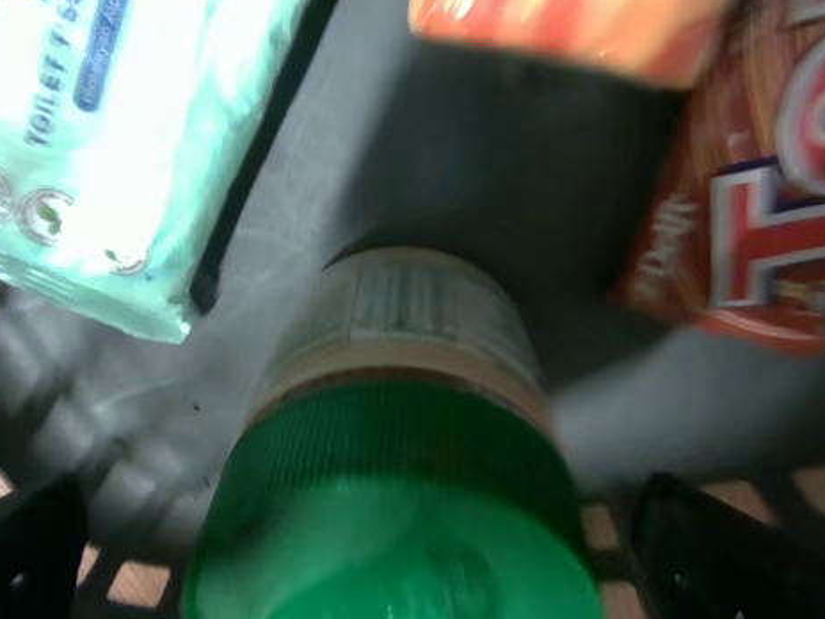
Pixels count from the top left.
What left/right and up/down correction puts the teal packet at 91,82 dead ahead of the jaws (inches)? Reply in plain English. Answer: Correction is 2.0 in to the left and 2.4 in up.
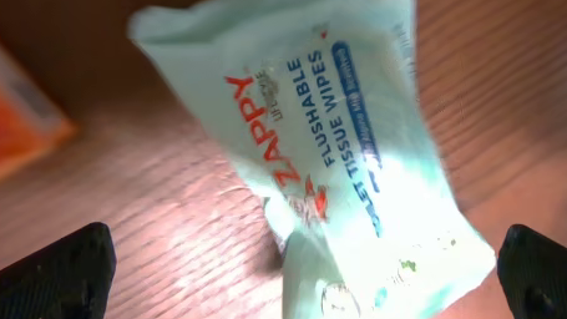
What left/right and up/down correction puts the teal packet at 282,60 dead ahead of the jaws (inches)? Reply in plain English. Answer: Correction is 0.2 in to the left and 1.5 in up.
